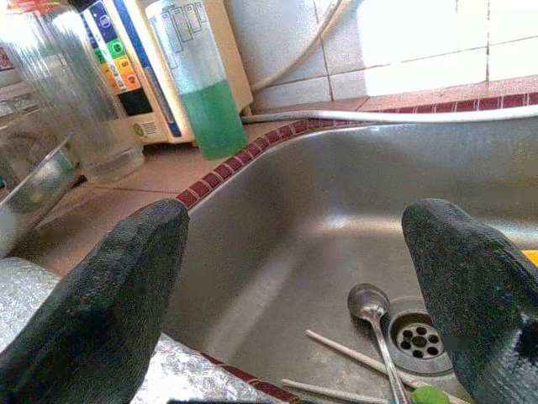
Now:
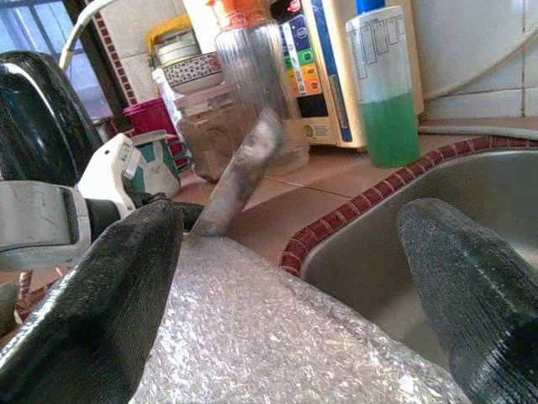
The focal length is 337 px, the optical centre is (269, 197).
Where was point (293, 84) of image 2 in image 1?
[110, 80]
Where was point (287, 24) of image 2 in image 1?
[87, 12]
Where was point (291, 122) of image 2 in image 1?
[118, 122]
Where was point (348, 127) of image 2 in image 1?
[174, 121]
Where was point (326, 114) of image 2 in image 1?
[151, 110]
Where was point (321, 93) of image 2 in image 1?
[140, 88]
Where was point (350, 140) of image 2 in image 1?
[179, 134]
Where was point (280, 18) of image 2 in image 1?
[79, 4]
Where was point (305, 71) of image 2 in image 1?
[119, 64]
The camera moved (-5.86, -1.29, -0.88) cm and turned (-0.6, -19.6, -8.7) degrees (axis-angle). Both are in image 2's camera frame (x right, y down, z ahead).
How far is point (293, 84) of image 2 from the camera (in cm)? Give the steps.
Same point in image 1: (110, 80)
Lens distortion: small
With the camera's turn undone = (110, 80) rotated by (0.6, 19.6, 8.7) degrees = (252, 73)
Parallax in x = 252 - 293 = -41 px
Pixels from centre = 252 - 269 = -17 px
Depth = (focal length * move right - pixels from centre * move ahead) / parallax = (337 * (-5.86) - (-17) * (-0.88)) / (-41) = (-1974.82 - 14.96) / (-41) = -1989.78 / (-41) = 48.5 cm
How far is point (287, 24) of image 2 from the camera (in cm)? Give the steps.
Same point in image 1: (87, 12)
Lens distortion: small
With the camera's turn undone = (87, 12) rotated by (0.6, 19.6, 8.7) degrees = (242, 11)
Parallax in x = 242 - 287 = -45 px
Pixels from centre = 242 - 269 = -27 px
Depth = (focal length * move right - pixels from centre * move ahead) / parallax = (337 * (-5.86) - (-27) * (-0.88)) / (-45) = (-1974.82 - 23.76) / (-45) = -1998.58 / (-45) = 44.4 cm
